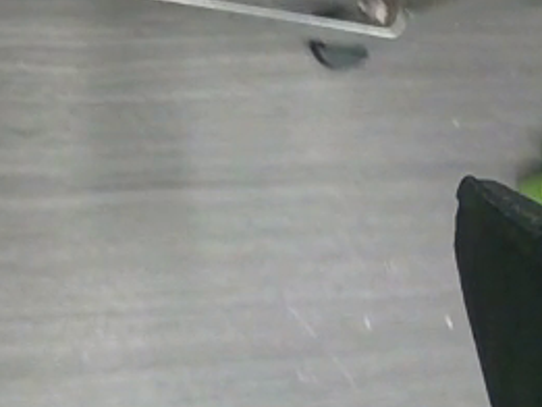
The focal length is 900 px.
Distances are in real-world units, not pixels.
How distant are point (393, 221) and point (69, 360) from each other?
0.134 m

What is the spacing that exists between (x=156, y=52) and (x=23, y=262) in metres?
0.090

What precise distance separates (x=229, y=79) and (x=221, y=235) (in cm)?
5.9

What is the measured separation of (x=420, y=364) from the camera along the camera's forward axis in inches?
14.42

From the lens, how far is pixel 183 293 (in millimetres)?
337

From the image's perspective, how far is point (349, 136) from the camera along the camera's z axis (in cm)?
35.2

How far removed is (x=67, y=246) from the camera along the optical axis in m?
0.323

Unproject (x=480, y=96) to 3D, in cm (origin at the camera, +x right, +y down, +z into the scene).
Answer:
(8.4, -4.4, 36.7)

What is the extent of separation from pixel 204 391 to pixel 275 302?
0.137 ft

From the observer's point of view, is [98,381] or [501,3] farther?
[98,381]

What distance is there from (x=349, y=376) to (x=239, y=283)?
0.057 m

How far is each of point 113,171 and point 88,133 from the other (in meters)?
0.016

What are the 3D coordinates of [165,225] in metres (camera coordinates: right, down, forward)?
(-0.039, 0.008, 0.333)

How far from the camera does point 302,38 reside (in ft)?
1.128

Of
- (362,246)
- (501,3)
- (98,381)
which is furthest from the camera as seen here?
(362,246)

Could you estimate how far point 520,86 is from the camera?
37.2 centimetres

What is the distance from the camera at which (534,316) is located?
0.393 feet

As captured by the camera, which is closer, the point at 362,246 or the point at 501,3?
the point at 501,3

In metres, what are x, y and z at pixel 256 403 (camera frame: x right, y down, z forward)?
(-0.006, 0.074, 0.348)

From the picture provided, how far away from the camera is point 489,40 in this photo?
1.204 feet

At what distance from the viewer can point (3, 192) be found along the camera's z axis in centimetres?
31.6

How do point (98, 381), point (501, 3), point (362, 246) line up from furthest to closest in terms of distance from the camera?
1. point (362, 246)
2. point (98, 381)
3. point (501, 3)
